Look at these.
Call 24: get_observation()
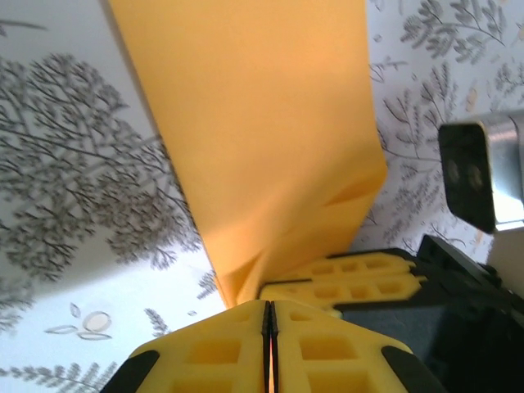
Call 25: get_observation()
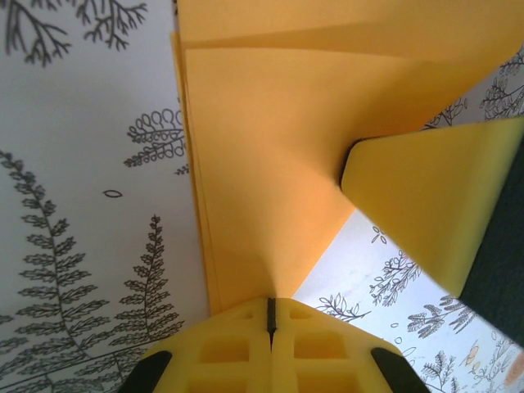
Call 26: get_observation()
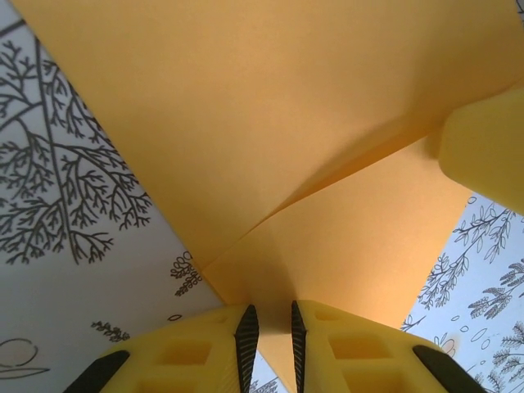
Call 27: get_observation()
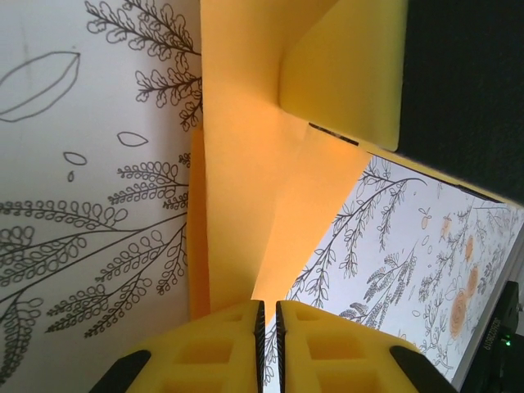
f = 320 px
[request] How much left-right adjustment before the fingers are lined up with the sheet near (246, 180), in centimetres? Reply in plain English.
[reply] The horizontal offset in the image from the tool tip to the sheet near (246, 180) is 0.7 centimeters to the left.
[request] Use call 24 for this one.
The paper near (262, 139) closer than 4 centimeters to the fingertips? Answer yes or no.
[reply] no
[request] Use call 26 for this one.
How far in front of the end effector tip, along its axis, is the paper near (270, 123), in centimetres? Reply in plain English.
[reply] Measured along the approach axis, the fingertips are short of the paper near (270, 123) by 0.9 centimeters.
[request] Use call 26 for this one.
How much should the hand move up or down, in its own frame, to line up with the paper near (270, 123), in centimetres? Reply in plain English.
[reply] The TCP, moving up or down in the tool frame to center on the paper near (270, 123), needs to go 5.4 centimeters up.
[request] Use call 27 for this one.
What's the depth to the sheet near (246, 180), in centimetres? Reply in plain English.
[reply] Along the camera's viewing axis, the sheet near (246, 180) is 9.3 centimeters out.
